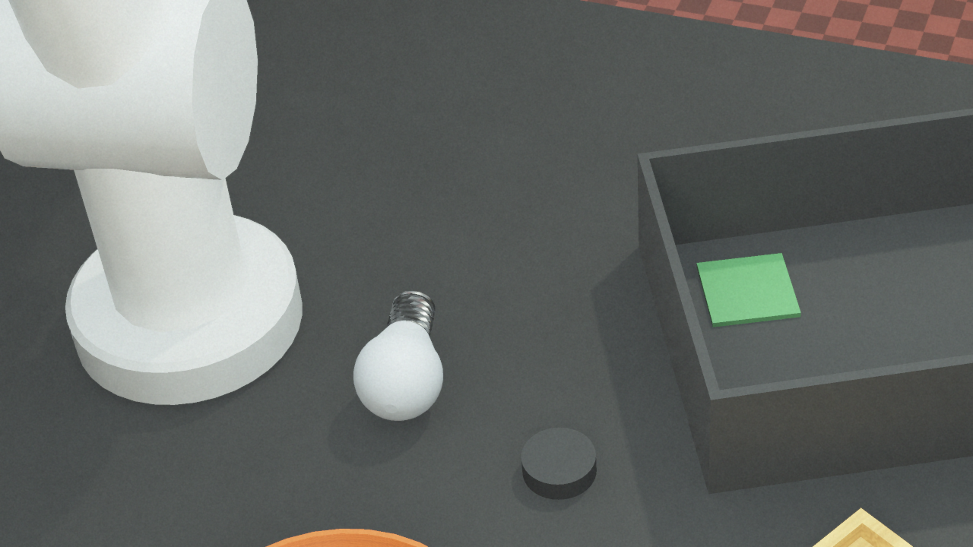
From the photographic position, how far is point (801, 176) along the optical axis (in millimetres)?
1073

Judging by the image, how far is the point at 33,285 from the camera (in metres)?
1.118

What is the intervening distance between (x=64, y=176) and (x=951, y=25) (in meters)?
1.461

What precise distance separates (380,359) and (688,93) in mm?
346

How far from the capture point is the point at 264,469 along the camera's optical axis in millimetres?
994

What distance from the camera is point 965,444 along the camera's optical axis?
3.143 ft

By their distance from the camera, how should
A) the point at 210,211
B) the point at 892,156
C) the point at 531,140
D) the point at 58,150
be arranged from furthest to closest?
the point at 531,140 > the point at 892,156 > the point at 210,211 > the point at 58,150

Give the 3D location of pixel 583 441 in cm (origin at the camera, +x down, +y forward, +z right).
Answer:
(9.2, 97.5, 5.3)

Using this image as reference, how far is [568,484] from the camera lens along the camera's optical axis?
955 millimetres

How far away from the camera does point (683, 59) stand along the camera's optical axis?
4.067 ft

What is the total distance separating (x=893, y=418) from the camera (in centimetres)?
93.5

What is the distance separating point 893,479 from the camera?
958 mm

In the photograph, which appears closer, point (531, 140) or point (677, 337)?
point (677, 337)

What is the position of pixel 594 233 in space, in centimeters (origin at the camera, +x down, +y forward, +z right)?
(-2.5, 111.6, 6.8)

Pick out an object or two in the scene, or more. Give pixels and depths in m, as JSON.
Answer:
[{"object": "bulb", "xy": [400, 362], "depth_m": 0.980}, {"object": "cap", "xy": [559, 463], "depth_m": 0.965}]

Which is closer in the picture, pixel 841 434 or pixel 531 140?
pixel 841 434

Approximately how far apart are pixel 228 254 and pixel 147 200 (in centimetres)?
7.4

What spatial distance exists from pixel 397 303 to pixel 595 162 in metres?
0.201
